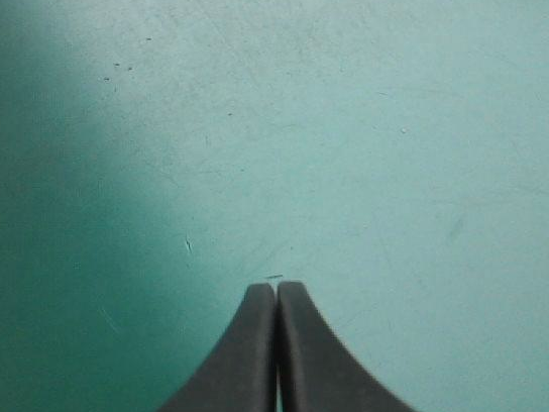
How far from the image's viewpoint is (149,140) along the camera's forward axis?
29.2cm

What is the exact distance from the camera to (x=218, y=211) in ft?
0.882

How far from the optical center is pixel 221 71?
0.311 meters

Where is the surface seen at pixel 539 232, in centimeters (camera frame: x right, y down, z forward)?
(13.2, 1.3, 25.3)

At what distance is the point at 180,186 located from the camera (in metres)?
0.277

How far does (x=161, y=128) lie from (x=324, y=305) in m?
0.141

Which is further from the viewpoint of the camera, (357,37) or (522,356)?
(357,37)

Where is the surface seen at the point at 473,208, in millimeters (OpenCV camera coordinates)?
(103, 1, 260)

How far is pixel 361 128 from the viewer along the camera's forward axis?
0.286 m

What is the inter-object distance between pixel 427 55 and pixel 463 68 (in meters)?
0.023

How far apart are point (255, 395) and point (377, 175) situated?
8.35 inches

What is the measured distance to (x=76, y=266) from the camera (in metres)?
0.261

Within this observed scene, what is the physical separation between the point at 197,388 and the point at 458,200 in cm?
21.8

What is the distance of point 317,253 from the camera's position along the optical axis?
254 millimetres

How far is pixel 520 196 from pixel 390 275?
0.082 metres

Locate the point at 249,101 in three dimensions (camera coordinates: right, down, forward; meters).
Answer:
(-0.015, -0.063, 0.300)

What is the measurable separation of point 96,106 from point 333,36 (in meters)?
0.155

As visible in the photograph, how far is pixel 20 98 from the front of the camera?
0.313 m

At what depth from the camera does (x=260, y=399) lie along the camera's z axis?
73 mm
